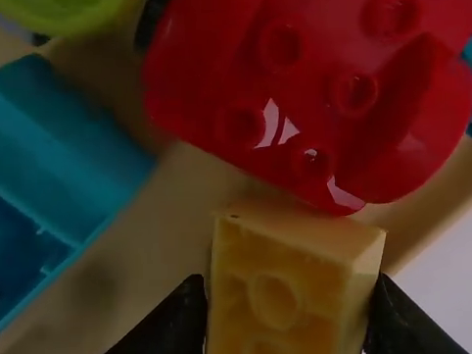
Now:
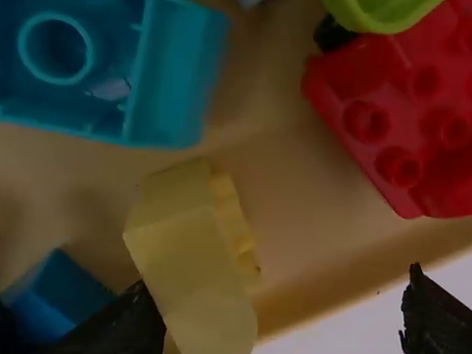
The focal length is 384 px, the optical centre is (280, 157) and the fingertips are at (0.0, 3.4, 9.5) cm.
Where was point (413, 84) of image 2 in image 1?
[272, 58]
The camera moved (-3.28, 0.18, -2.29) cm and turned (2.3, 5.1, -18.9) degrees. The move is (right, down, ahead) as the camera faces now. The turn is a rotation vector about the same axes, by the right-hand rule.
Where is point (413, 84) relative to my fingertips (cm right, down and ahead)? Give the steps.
Same point in image 1: (272, 58)
Lens distortion: small
Without the rotation = (272, 58) rotated by (-2.3, -5.1, 18.9) degrees = (268, 71)
Shift in x = 268 - 413 = -145 px
Pixels from centre = 268 - 280 = -12 px
Depth = (focal length * move right - pixels from centre * move ahead) / shift = (384 * (-3.28) - (-12) * (-2.29)) / (-145) = (-1259.52 - 27.48) / (-145) = -1287 / (-145) = 8.9 cm
Right of the camera = (x - centre x) * depth / focal length = (413 - 280) * 8.9 / 384 = 3.1 cm
Down from the camera = (y - centre y) * depth / focal length = (84 - 157) * 8.9 / 384 = -1.7 cm
From the fingertips = (right, down, depth) - fingertips = (3.1, -1.7, 8.9) - (0.0, 3.4, 9.5) = (3.1, -5.1, -0.6) cm
Between the fingers? no
